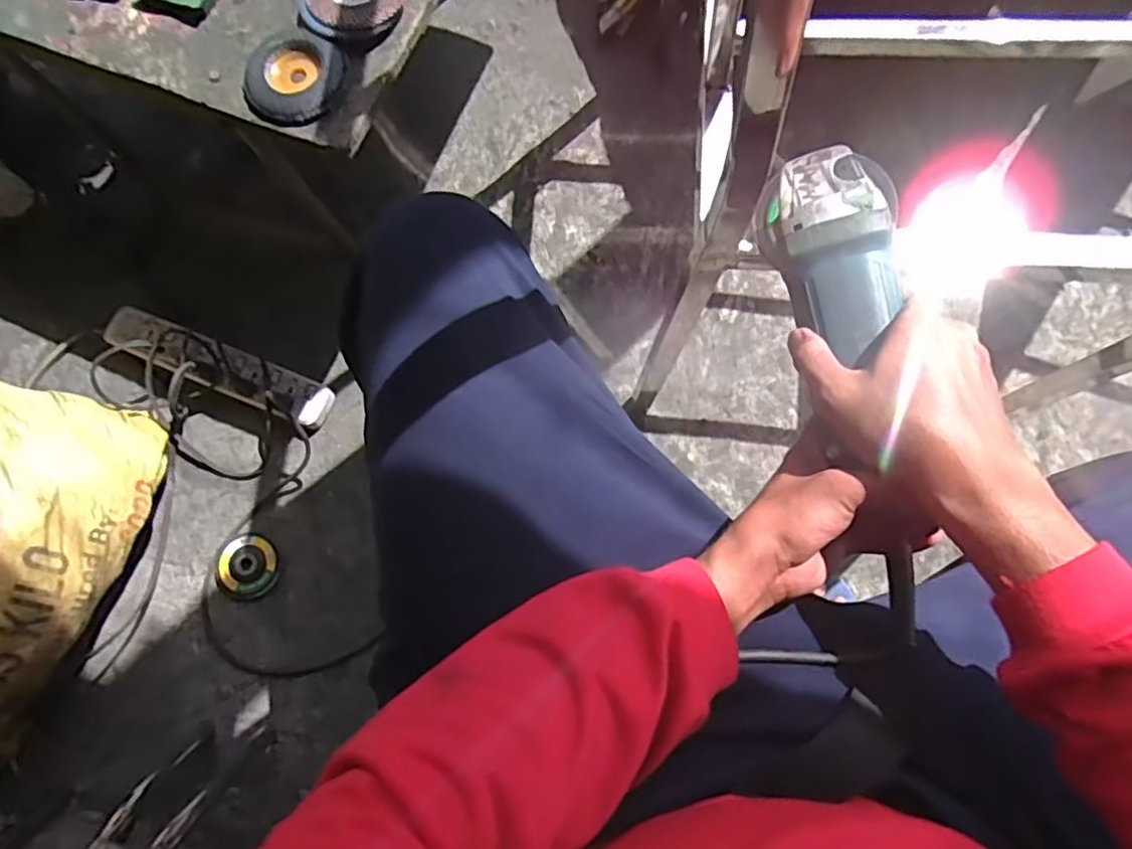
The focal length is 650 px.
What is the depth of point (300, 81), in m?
0.590
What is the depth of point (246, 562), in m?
0.878
